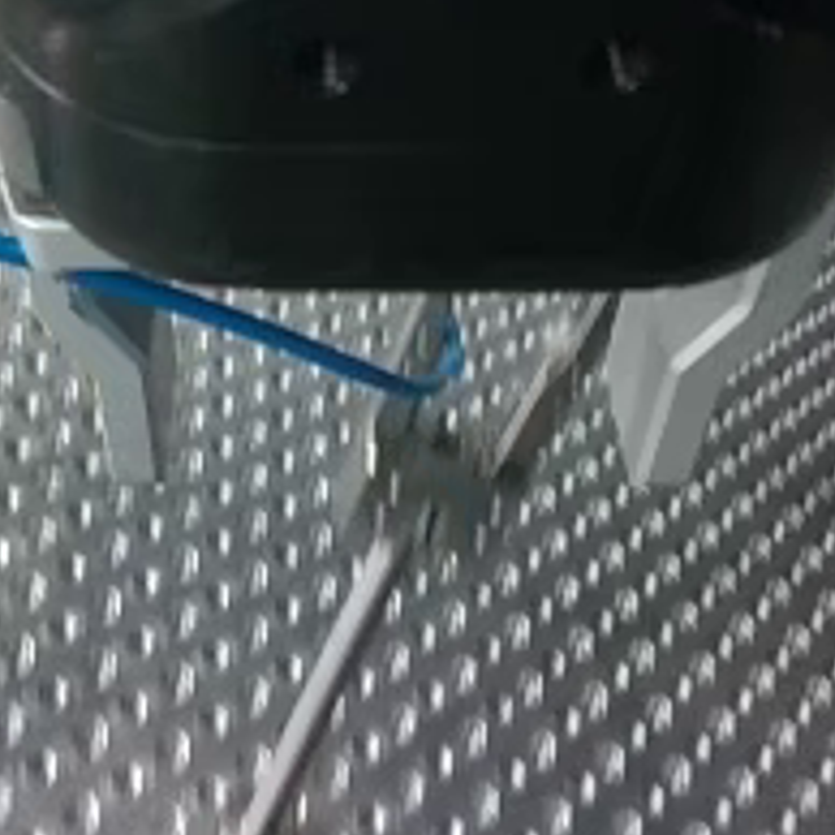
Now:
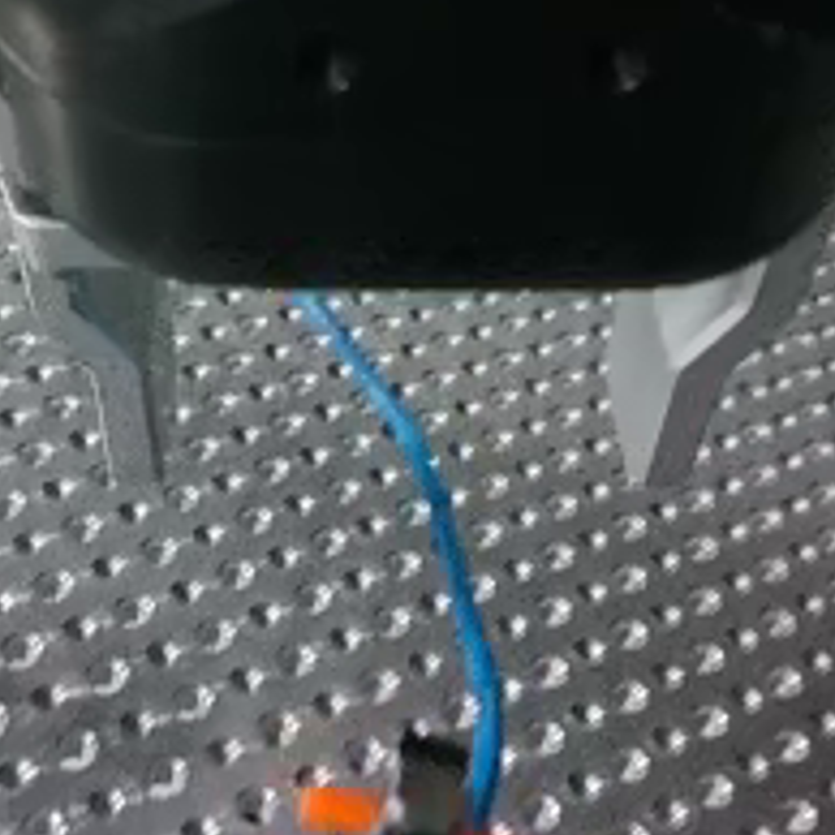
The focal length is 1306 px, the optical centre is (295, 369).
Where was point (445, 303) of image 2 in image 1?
hidden
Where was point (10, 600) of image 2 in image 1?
out of view
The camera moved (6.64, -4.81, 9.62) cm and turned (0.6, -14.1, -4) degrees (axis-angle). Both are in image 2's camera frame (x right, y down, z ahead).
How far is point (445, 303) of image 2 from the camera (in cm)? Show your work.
Same point in image 1: hidden, so can't triangulate
Estimated depth ≈ 43.3 cm
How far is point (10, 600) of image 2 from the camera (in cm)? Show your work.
Same point in image 1: out of view, so can't triangulate
Estimated depth ≈ 30.5 cm
